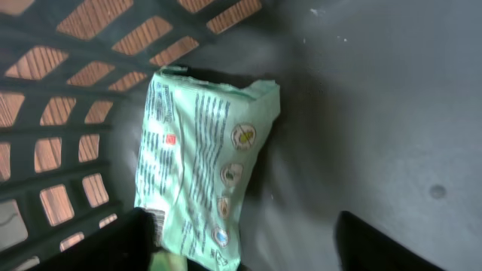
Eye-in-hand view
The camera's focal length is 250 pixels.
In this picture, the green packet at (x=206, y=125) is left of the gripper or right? Left, I think.
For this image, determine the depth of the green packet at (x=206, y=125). Approximately 12.0 cm.
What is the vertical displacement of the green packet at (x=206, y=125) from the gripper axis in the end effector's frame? 2.4 cm up.
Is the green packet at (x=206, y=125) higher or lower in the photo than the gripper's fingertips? The green packet at (x=206, y=125) is higher in the photo.
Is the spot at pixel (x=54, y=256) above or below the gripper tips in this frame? The spot at pixel (x=54, y=256) appears below the gripper tips in the frame.
